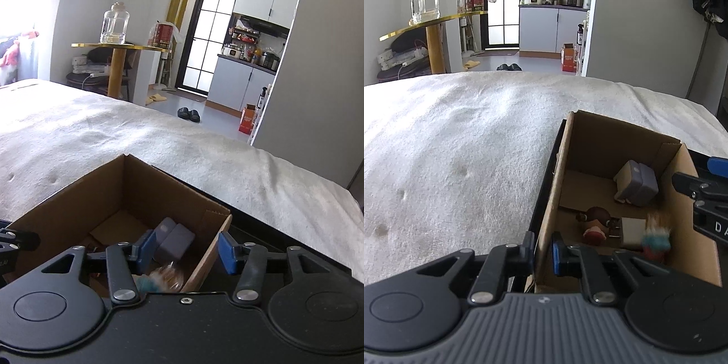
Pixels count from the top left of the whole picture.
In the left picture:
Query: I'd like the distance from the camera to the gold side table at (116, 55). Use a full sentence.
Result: The camera is separated from the gold side table at (116, 55) by 91.1 cm.
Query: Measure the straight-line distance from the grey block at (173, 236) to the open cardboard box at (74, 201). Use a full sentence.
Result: The Euclidean distance from the grey block at (173, 236) to the open cardboard box at (74, 201) measures 11.4 cm.
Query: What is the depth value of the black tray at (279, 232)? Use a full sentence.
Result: The estimated depth of the black tray at (279, 232) from the camera is 28.8 cm.
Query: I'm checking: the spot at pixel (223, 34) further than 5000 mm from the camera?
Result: No
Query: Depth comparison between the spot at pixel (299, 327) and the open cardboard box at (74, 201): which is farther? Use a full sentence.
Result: Of the two, the spot at pixel (299, 327) and the open cardboard box at (74, 201), the farther is the open cardboard box at (74, 201).
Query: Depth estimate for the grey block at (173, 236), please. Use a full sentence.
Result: In camera coordinates, the grey block at (173, 236) has a depth of 22.5 cm.
